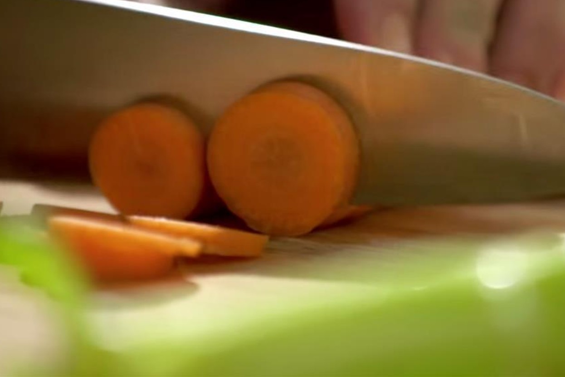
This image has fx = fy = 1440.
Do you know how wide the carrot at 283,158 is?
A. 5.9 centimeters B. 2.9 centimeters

B. 2.9 centimeters

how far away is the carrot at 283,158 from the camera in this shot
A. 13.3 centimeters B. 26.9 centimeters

B. 26.9 centimeters

